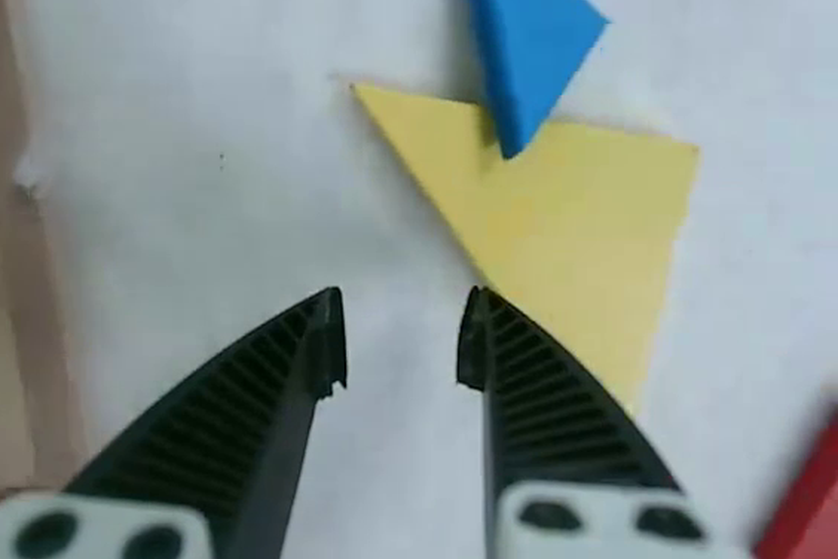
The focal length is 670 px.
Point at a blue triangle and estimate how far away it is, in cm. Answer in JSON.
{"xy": [526, 27], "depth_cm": 13.0}
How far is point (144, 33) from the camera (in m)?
0.138
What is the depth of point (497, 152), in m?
0.139
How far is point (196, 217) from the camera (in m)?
0.144
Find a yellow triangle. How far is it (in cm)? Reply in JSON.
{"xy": [556, 207], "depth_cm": 14.1}
